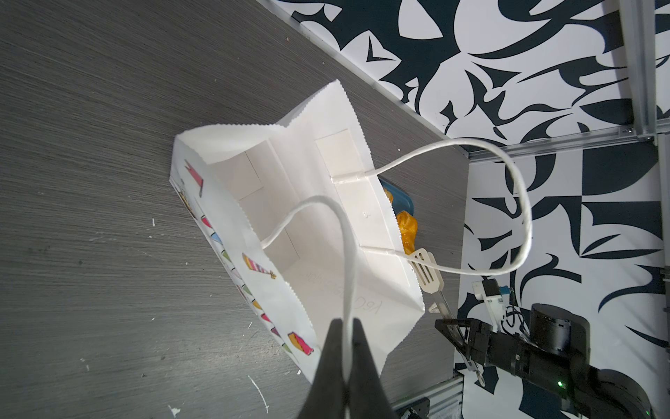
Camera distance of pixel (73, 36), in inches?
About 10.8 inches
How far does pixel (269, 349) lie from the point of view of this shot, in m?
About 0.407 metres
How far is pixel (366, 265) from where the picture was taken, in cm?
About 25.5 centimetres
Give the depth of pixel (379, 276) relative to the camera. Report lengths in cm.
About 24.8 centimetres
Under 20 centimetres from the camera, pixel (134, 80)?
No
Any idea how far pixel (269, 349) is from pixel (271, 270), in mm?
About 369 millimetres
